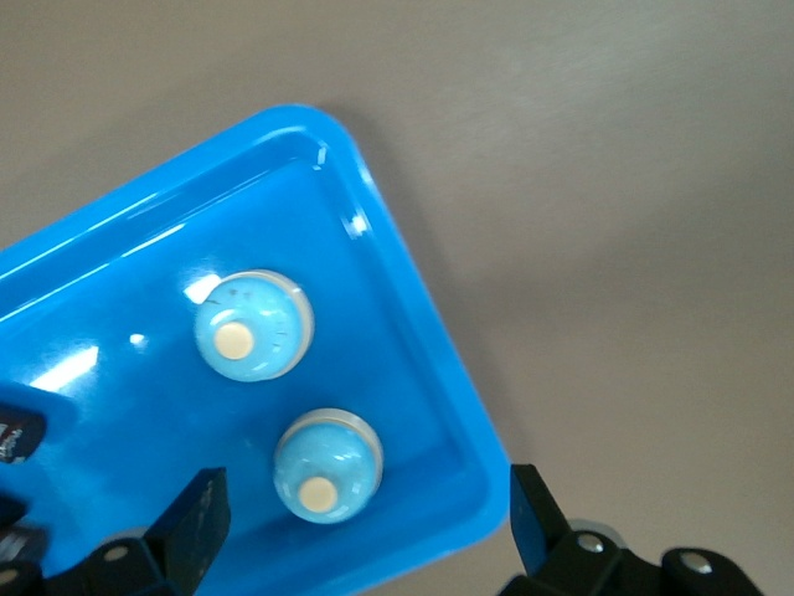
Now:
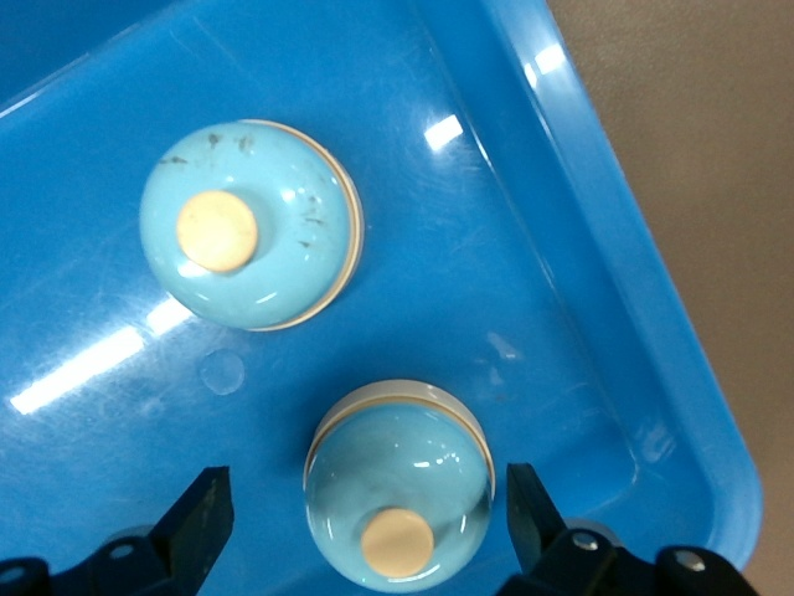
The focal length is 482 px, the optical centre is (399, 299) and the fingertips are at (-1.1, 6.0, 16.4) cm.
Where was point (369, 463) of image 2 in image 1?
[308, 453]
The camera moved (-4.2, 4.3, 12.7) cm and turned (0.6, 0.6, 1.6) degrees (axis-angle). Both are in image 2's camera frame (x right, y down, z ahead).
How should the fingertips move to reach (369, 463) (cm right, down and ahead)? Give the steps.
In image 1: (308, 453)
Lens distortion: small
Without the rotation = (308, 453) rotated by (-0.6, -0.6, -1.6) degrees = (307, 461)
Shift in x = 307 - 369 = -62 px
Pixels from centre = 307 - 399 = -92 px
Depth = (focal length × move right - pixels from centre × move ahead) / shift = (482 × (-4.2) - (-92) × 12.7) / (-62) = (-2024.4 - (-1168.4)) / (-62) = -856 / (-62) = 13.8 cm
Right of the camera = (x - centre x) × depth / focal length = (369 - 399) × 13.8 / 482 = -0.9 cm
Down from the camera = (y - centre y) × depth / focal length = (463 - 299) × 13.8 / 482 = 4.7 cm
From the fingertips = (right, down, depth) - fingertips = (-0.9, 4.7, 13.8) - (-1.1, 6.0, 16.4) = (0.2, -1.3, -2.6) cm
Between the fingers? maybe
